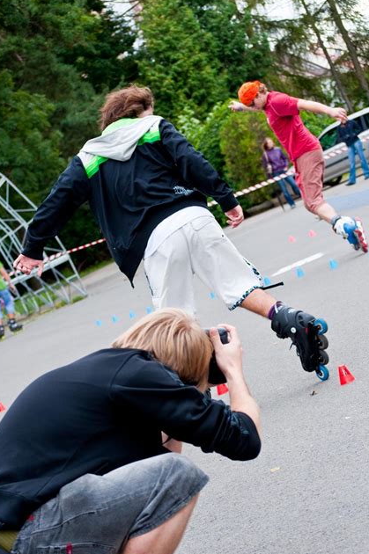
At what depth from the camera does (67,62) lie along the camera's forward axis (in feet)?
124

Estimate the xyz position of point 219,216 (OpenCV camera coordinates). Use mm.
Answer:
(879, -1506, 29332)

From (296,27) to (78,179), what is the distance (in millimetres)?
39770

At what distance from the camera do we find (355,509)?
4343 millimetres

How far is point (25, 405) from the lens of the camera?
355 centimetres

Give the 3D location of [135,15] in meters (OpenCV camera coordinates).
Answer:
(-1.75, -9.27, 41.66)

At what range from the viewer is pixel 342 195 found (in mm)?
22006

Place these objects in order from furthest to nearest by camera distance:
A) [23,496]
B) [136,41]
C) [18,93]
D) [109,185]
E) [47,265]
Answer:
[136,41] > [18,93] > [47,265] > [109,185] > [23,496]

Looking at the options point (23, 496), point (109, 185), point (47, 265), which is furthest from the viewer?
point (47, 265)

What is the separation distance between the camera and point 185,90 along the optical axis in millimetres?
37786

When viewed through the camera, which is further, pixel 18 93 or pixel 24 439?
pixel 18 93

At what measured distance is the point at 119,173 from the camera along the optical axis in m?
6.30

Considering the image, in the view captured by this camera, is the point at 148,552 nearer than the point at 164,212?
Yes

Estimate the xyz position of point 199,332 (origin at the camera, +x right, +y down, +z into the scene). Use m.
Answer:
(0.05, 0.18, 3.70)

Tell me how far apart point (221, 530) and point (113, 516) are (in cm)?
147

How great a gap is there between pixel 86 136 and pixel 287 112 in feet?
78.6

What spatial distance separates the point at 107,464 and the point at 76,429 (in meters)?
0.15

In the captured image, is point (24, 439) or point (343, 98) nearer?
point (24, 439)

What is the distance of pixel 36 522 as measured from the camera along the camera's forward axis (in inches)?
133

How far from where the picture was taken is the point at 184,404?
3531 mm

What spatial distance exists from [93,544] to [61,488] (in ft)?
0.62

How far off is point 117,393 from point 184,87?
3521 cm

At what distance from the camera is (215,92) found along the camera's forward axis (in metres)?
37.9
